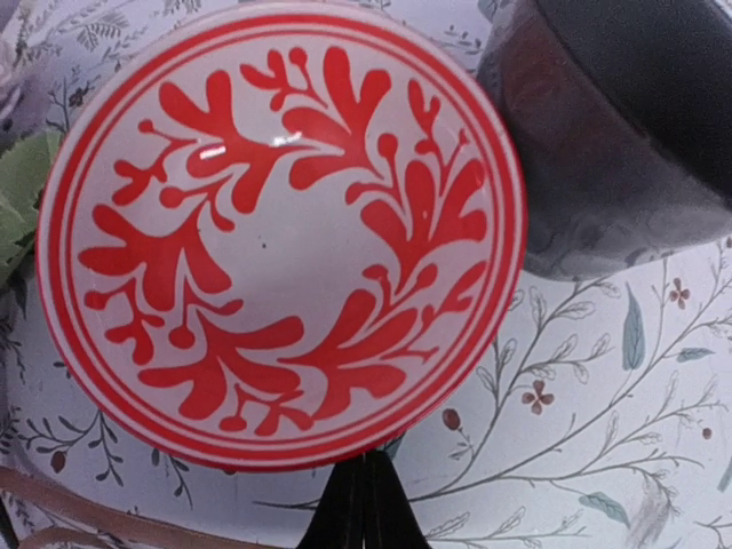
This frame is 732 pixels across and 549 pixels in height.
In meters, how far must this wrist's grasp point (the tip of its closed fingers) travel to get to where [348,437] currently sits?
0.032

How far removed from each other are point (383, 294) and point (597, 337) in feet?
0.290

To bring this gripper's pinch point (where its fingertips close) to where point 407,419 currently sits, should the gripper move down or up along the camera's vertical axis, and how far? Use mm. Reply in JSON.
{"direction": "up", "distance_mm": 23}

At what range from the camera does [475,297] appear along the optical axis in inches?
3.13

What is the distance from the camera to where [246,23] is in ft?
0.298

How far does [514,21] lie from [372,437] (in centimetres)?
8.9

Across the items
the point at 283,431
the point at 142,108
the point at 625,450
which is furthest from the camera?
the point at 625,450

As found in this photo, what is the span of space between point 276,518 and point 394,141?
0.421ft

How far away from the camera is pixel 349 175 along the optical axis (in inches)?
4.74

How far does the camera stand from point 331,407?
0.077m

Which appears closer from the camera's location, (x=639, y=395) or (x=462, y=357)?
(x=462, y=357)

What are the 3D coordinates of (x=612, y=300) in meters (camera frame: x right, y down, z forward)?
(0.099, 0.012, 0.133)

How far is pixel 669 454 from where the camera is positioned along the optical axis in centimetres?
11.8

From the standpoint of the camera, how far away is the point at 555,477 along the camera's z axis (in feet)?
0.385

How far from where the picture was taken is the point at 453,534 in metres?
0.112

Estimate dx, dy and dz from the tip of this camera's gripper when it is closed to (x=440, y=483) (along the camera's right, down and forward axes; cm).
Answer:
(2.6, 2.1, 2.3)

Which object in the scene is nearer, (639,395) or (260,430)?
(260,430)

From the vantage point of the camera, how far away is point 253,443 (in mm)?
67

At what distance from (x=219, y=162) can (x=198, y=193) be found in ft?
0.039

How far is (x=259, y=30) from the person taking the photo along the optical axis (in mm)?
93

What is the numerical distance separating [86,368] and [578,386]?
0.152m

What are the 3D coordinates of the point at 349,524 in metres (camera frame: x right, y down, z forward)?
(-0.002, 0.048, 0.063)

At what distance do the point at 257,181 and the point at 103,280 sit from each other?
0.057 m

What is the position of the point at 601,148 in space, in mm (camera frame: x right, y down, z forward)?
(43, -22, 59)

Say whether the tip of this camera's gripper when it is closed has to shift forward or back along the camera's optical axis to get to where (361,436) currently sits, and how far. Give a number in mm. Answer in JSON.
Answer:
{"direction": "back", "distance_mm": 25}

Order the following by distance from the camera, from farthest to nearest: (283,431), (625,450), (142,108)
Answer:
(625,450), (142,108), (283,431)
